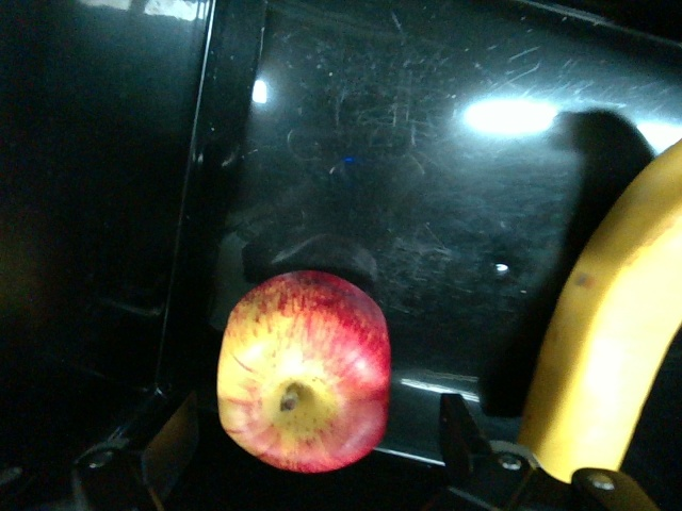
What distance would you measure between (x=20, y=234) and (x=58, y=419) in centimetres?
7.4

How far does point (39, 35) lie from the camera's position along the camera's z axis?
0.10 meters

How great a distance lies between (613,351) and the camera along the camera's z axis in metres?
0.16

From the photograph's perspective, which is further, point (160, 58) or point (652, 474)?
point (652, 474)

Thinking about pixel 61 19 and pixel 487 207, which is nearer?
pixel 61 19

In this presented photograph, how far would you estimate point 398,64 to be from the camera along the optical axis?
0.17 meters

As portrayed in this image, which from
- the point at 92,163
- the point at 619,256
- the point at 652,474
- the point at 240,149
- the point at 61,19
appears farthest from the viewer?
the point at 652,474

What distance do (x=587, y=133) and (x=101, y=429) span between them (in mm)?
242

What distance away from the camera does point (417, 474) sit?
21.3cm

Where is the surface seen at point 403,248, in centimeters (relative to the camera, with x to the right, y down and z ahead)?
(2.7, -0.5, 19.0)

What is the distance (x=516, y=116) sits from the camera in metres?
0.17

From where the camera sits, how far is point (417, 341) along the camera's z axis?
20.2cm

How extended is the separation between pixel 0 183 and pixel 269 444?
0.11 metres

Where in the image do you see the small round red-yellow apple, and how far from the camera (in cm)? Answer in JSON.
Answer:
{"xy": [304, 368], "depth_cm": 13.6}

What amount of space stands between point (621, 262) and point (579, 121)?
0.06 metres

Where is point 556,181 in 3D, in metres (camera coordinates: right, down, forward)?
(0.093, -0.034, 0.180)

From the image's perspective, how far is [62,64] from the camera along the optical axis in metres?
0.10

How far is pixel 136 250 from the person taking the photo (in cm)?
16.4
